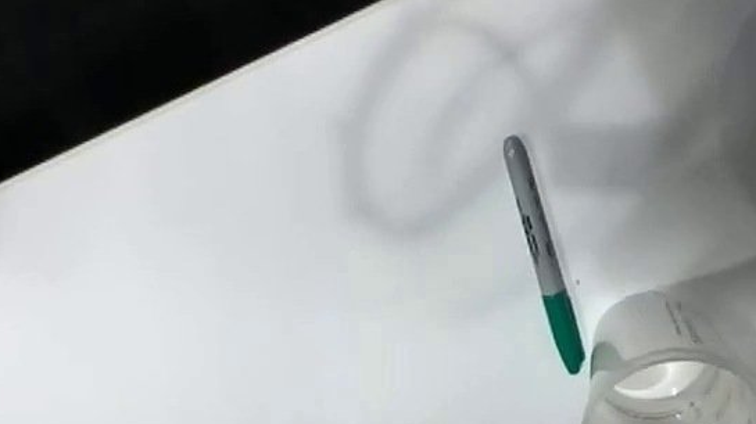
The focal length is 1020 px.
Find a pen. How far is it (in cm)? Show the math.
Pixel: (538, 229)
Edge pixels: (511, 136), (577, 373)
Apparent size = √((577 − 511)² + (373 − 136)²) = 246 px
Physical size ≈ 14.0 cm
Depth = focal length × physical size ÷ apparent size = 1020 × 14.0 ÷ 246 = 58.0 cm
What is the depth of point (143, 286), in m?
0.565
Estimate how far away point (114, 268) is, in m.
0.561
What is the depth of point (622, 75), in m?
0.516
